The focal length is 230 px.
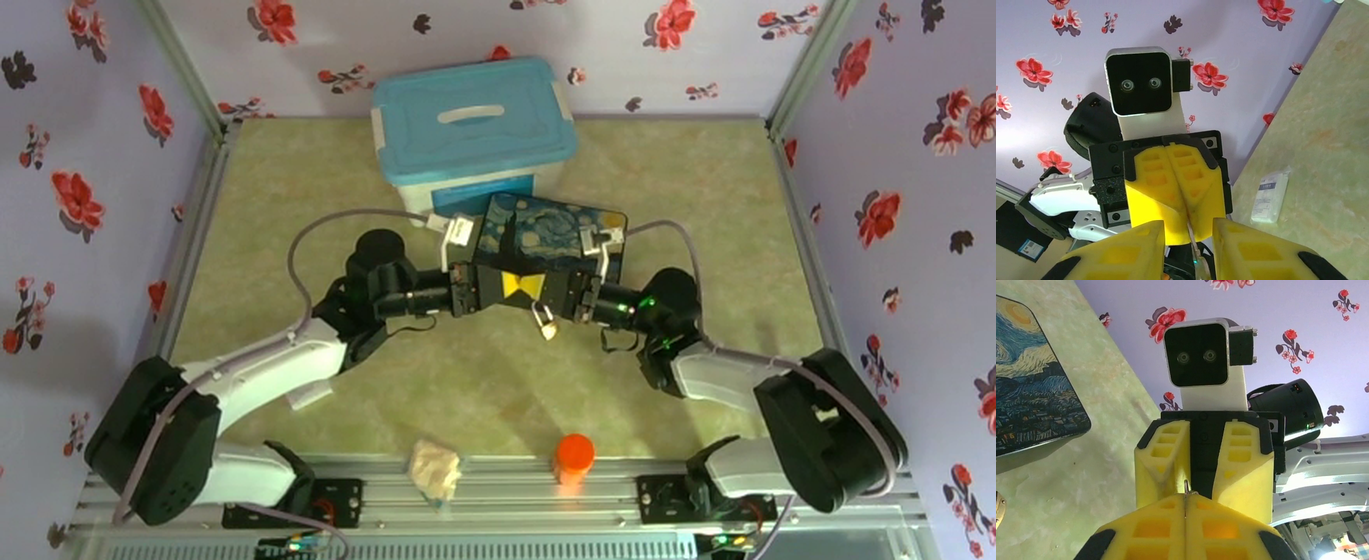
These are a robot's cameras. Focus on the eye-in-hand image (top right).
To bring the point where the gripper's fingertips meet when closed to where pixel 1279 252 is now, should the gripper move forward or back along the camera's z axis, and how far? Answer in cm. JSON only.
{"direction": "back", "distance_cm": 2.9}

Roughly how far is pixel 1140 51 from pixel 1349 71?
0.46m

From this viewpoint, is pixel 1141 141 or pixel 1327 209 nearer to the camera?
pixel 1141 141

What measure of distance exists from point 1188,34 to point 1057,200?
22.88 inches

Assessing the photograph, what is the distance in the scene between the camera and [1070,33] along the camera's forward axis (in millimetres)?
696

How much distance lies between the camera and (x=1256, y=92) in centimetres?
72.9

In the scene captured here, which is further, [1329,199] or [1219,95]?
[1219,95]

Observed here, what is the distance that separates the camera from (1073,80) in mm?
719

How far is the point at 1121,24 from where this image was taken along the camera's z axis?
2.270 feet

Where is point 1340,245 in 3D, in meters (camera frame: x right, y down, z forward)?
(0.197, 0.132, 0.282)

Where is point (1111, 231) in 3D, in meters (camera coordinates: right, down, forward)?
(-0.138, 0.174, 0.430)

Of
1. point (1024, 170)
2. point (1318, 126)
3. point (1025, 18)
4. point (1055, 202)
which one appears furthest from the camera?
point (1024, 170)

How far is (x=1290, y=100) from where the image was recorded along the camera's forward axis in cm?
61.5

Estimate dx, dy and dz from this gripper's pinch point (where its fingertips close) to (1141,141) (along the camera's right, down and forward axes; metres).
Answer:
(-0.032, -0.036, 0.070)

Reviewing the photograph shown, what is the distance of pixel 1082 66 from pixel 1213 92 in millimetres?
420

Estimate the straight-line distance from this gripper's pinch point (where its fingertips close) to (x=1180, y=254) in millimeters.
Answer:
377

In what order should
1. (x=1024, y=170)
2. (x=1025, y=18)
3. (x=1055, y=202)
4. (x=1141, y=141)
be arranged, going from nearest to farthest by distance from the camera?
1. (x=1141, y=141)
2. (x=1055, y=202)
3. (x=1025, y=18)
4. (x=1024, y=170)

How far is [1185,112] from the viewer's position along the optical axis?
739mm

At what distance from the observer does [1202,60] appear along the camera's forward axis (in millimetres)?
712

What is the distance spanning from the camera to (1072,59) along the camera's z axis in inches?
27.90

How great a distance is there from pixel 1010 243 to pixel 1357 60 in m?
1.09

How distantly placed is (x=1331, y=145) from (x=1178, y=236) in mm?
388

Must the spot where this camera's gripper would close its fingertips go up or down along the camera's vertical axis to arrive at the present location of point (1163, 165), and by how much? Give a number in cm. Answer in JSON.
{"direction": "up", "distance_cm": 2.3}

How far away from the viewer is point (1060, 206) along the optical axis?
14.70 inches

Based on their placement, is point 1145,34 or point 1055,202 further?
point 1145,34

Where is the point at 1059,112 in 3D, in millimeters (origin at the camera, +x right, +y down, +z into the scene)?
(-405, -92, 735)

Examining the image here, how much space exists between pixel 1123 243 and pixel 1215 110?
2.264ft
